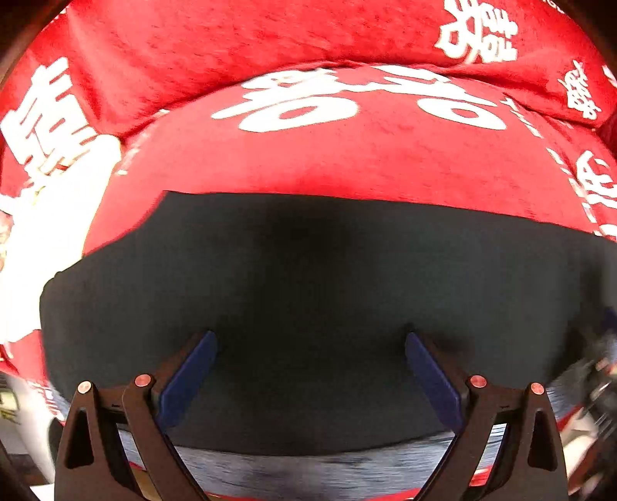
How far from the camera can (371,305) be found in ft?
0.37

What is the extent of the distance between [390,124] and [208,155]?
0.18m

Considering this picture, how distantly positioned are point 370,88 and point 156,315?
310 mm

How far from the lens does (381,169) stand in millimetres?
164

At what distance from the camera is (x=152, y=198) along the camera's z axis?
19.2 centimetres

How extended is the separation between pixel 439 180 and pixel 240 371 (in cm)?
18.4

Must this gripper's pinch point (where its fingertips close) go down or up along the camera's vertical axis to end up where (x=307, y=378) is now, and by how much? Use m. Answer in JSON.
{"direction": "down", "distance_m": 0.020}

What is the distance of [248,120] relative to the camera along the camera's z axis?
220 mm

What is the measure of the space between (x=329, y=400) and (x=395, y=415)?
0.03 meters

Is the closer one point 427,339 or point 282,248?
point 427,339

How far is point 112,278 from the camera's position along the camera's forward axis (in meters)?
0.14

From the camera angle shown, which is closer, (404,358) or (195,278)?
(404,358)

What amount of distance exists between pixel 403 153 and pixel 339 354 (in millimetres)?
160

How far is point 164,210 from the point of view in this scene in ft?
0.47

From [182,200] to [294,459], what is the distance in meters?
0.17

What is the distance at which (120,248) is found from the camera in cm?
14.4

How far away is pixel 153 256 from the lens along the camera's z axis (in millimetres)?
135

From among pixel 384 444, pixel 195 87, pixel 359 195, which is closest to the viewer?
pixel 384 444

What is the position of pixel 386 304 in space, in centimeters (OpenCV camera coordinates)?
(3.8, 2.0, 11.2)

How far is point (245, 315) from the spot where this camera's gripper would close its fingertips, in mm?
36

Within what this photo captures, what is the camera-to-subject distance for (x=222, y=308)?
4.73 inches

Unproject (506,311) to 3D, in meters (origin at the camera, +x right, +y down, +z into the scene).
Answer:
(0.113, 0.028, 0.100)

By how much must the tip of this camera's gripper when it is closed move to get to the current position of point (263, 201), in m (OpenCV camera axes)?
(-0.027, -0.071, 0.004)

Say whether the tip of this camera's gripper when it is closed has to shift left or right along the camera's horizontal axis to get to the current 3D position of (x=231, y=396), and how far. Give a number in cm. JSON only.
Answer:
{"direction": "left", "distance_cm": 4.0}

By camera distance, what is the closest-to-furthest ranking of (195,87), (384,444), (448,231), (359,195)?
(384,444)
(448,231)
(359,195)
(195,87)

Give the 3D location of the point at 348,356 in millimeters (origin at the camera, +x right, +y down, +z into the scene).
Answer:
(18, 44, 106)

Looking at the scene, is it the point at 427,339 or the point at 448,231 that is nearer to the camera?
the point at 427,339
